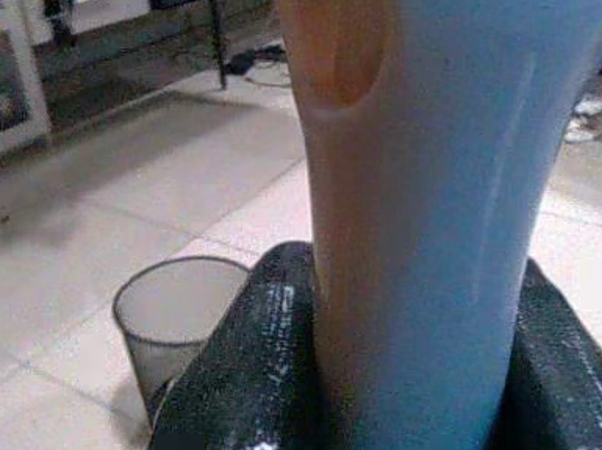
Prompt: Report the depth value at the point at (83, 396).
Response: 1.176 m

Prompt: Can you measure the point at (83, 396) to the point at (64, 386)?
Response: 0.048 m

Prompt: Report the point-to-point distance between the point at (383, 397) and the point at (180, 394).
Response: 0.022 m

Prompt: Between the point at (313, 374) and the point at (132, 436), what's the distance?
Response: 1.120 m

